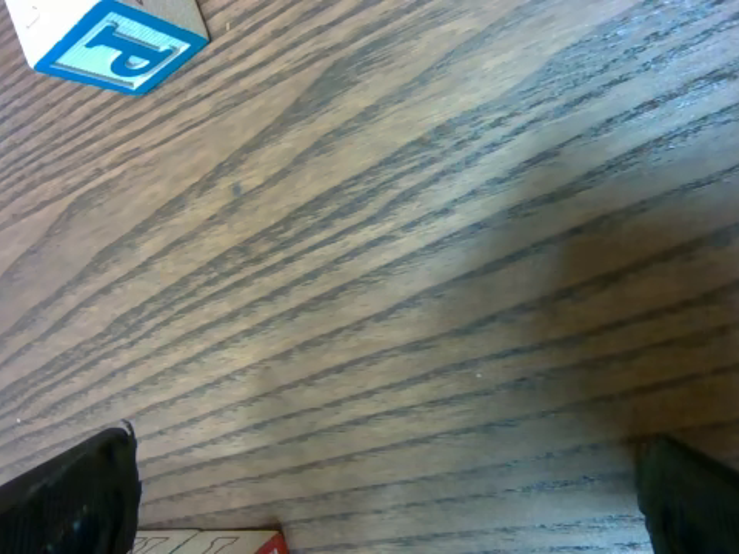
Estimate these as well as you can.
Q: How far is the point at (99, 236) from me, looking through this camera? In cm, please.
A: 16.1cm
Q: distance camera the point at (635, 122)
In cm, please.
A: 9.0cm
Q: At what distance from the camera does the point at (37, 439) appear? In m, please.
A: 0.189m
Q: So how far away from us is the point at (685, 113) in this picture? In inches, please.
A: 3.4in
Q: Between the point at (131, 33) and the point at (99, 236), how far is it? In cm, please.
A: 6.8cm
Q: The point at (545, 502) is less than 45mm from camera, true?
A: nope
